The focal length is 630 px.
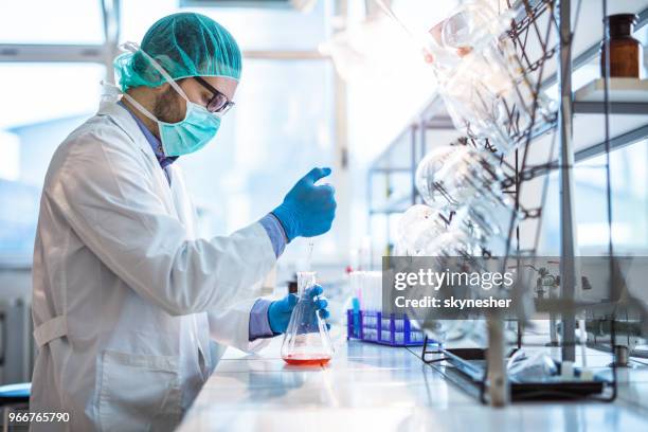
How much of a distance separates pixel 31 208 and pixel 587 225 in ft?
11.1

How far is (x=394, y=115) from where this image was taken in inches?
113

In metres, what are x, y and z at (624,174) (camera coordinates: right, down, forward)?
(2.18, -0.30, 4.57)

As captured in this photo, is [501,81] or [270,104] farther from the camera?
[270,104]

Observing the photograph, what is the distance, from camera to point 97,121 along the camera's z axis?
4.62ft

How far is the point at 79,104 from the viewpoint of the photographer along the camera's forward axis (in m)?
4.05

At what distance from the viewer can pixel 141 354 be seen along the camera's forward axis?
1307 millimetres

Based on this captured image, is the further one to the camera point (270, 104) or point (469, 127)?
point (270, 104)

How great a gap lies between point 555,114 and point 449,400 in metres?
0.55

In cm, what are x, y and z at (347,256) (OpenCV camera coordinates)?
(16, 27, 417)

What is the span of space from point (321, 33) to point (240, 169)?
3.56 feet

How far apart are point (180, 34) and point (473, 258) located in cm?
88

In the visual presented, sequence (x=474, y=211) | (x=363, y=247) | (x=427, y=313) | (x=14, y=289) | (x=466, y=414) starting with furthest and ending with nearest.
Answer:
(x=14, y=289)
(x=363, y=247)
(x=427, y=313)
(x=474, y=211)
(x=466, y=414)

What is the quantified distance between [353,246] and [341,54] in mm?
2340

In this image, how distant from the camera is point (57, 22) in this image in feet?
13.0

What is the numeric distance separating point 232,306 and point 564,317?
0.85 m

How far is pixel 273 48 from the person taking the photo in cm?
423

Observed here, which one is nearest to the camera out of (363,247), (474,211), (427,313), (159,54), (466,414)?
(466,414)

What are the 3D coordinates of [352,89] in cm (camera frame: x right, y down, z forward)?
(18, -82, 409)

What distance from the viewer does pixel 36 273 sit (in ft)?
4.60

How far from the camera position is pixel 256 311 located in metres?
1.62

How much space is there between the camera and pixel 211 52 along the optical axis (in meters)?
1.53

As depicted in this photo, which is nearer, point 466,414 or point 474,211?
point 466,414
